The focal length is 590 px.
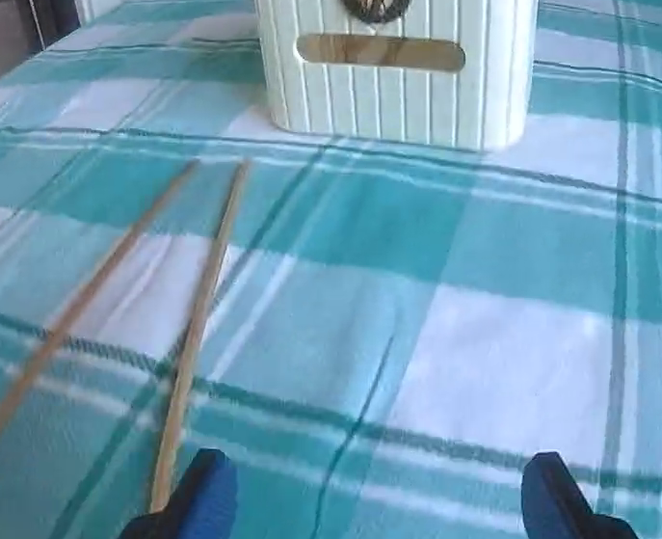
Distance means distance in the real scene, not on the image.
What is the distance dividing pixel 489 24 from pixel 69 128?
12.50 inches

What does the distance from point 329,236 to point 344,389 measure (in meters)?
0.090

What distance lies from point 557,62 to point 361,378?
1.107 feet

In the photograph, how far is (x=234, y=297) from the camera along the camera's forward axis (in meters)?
0.258

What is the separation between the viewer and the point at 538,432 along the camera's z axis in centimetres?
19.2

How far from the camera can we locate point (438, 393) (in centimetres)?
21.0

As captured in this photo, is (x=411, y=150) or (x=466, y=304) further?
(x=411, y=150)

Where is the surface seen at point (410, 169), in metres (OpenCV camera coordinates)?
(0.043, -0.055, 0.322)

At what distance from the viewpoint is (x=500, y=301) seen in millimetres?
242

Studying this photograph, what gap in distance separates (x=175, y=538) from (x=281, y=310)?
166 millimetres

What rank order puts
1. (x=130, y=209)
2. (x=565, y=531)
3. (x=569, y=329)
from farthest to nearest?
(x=130, y=209) > (x=569, y=329) > (x=565, y=531)

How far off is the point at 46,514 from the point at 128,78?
399 millimetres

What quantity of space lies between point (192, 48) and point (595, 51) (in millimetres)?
361

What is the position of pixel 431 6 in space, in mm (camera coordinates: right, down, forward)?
(50, -137, 283)

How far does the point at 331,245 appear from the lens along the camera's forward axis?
27.9cm

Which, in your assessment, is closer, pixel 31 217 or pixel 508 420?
pixel 508 420

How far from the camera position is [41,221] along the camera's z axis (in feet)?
1.072

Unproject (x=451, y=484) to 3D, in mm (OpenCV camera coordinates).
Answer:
(39, 70, 181)

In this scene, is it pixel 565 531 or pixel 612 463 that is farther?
pixel 612 463

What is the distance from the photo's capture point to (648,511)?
16.1 centimetres

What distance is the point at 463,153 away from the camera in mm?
332

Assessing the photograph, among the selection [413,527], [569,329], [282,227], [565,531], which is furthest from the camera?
[282,227]

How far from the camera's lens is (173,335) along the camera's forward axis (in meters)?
0.243
